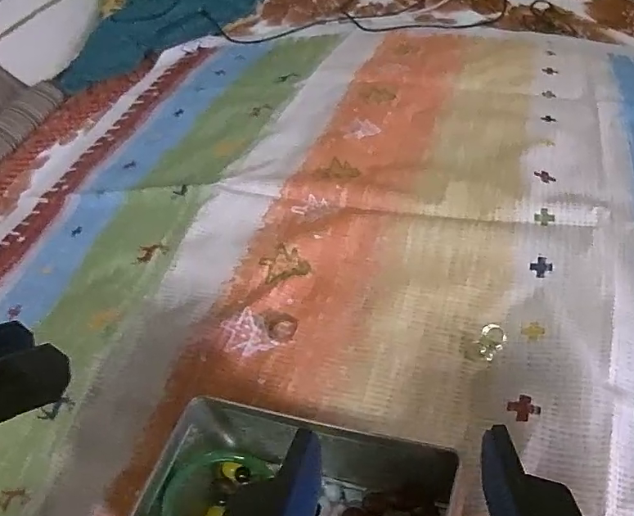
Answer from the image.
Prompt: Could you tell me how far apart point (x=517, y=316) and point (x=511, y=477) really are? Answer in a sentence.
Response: The distance is about 24.1 centimetres.

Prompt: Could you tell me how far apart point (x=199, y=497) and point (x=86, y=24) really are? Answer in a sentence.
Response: The distance is about 115.5 centimetres.

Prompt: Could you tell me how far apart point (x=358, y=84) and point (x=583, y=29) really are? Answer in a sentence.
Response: The distance is about 37.9 centimetres.

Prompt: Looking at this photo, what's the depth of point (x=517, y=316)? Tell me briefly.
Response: Estimated at 31.2 centimetres.

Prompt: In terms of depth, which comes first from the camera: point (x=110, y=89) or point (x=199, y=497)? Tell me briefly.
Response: Point (x=199, y=497), it seems.

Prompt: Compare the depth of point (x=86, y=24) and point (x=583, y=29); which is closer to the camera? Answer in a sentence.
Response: Point (x=583, y=29) is nearer the lens.

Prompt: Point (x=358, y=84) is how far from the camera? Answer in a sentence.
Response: The camera is 58.6 centimetres from point (x=358, y=84).

